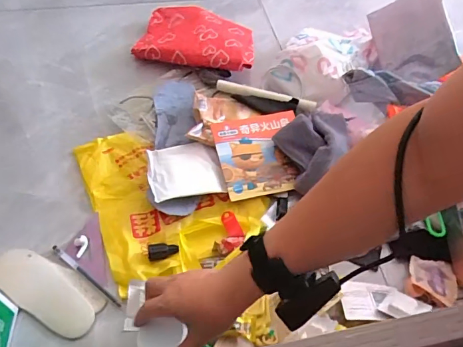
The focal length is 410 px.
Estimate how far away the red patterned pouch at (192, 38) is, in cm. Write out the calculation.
Edge pixels: (133, 45), (254, 61)
True size ~ 26.4 cm
Apparent size = sqrt((254 - 133)**2 + (61 - 45)**2) = 122 px
Depth = focal length * true size / apparent size = 410 * 26.4 / 122 = 88.7 cm
